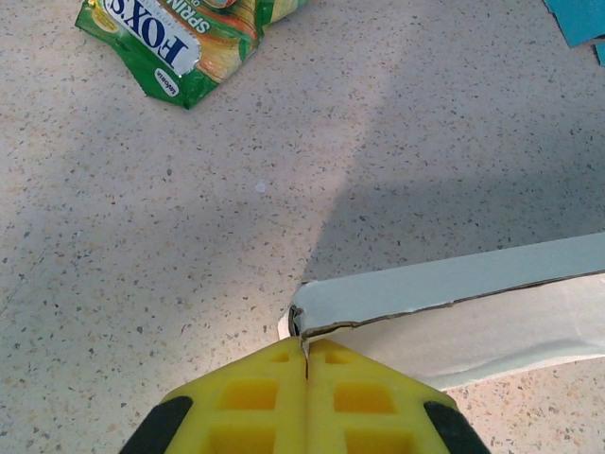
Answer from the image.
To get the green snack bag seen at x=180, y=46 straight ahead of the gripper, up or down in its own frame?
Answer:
up
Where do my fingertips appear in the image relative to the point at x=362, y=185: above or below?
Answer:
below
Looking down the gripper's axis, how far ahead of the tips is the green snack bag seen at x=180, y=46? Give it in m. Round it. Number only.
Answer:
0.23
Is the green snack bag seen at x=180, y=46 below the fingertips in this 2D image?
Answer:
no
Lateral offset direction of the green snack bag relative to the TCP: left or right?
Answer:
left
